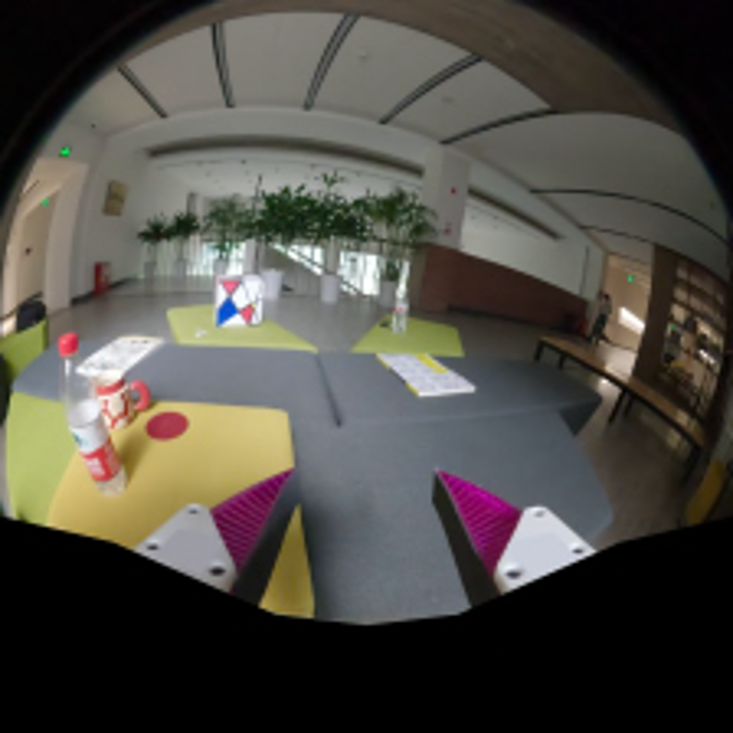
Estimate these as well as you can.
The range from the camera to the table at [368, 443] is 0.576 m.
From the spot at pixel [158, 319] to the table at [368, 443] it is 3.101 m.
Between the spot at pixel [296, 233] and the flat red disc at [165, 427], the greater distance from the camera belongs to the spot at pixel [296, 233].
